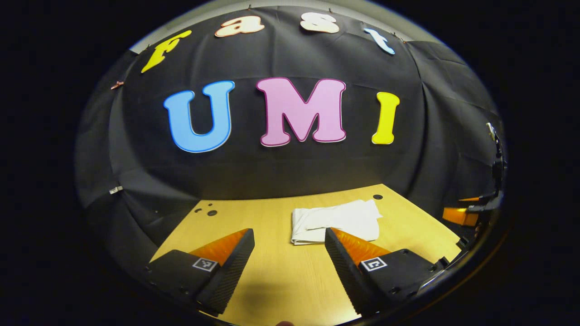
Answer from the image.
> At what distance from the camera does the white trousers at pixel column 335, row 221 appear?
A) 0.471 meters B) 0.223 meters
A)
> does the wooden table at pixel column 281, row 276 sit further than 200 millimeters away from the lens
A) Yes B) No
A)
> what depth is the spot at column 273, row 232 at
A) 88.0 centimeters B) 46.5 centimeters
B)
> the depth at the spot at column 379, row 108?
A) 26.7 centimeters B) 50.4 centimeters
B)
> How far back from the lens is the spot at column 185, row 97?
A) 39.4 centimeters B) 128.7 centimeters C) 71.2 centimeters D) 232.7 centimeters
A)
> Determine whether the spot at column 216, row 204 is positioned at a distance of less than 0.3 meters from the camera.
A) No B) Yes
A)
